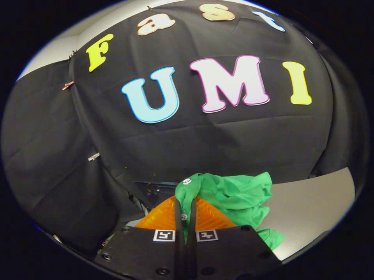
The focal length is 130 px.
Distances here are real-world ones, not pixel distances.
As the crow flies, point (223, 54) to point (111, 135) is 87.5 cm.
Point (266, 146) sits 64.4 cm from the camera.
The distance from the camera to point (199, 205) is 11.1 cm.
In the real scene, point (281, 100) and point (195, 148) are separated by 58.5 cm, point to point.
